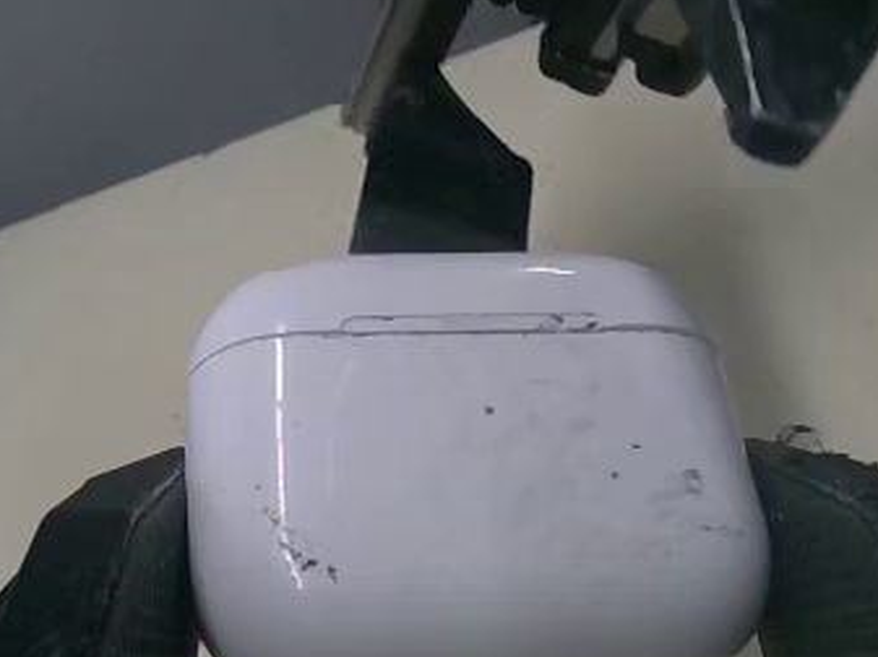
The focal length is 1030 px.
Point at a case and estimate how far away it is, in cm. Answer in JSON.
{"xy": [478, 475], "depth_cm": 8.4}
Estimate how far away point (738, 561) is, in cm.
8.3
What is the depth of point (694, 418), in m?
0.089
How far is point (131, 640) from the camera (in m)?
0.070
